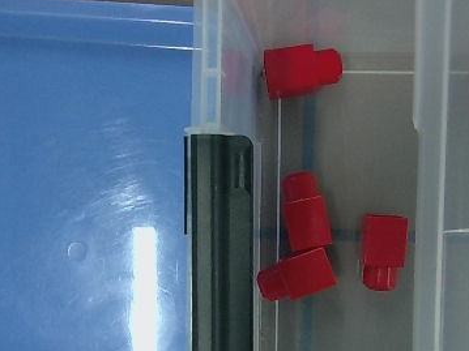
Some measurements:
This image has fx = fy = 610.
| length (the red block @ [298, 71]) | 58mm. |
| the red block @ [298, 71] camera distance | 449mm. |
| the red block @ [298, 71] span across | 35mm. |
